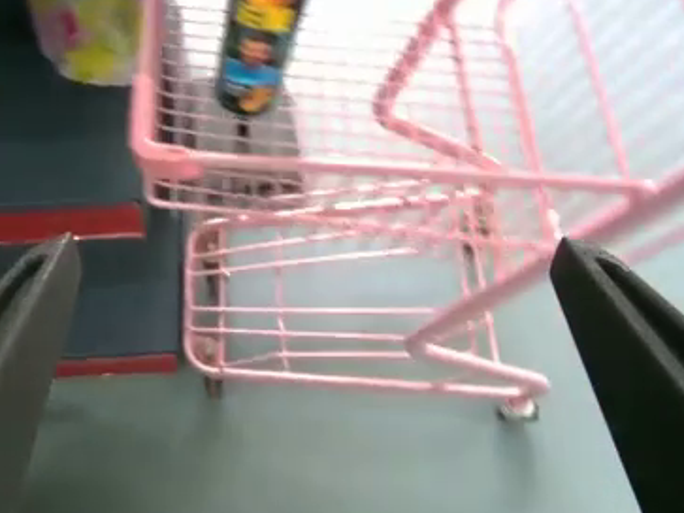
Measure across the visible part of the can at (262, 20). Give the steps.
Actual size ≈ 6.0 cm
Edges: (228, 10), (296, 31)
Size in the image = sqrt((296 - 228)^2 + (31 - 10)^2) = 71 px
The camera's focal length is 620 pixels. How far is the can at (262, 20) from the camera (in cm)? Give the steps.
Distance = focal length * actual size / size in the image = 620 * 6.0 / 71 = 52.4 cm
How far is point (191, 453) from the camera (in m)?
1.09
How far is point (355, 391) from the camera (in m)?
1.15
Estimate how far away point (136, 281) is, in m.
1.07
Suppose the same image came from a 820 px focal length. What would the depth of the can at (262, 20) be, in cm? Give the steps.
Distance = focal length * actual size / size in the image = 820 * 6.0 / 71 = 69.3 cm
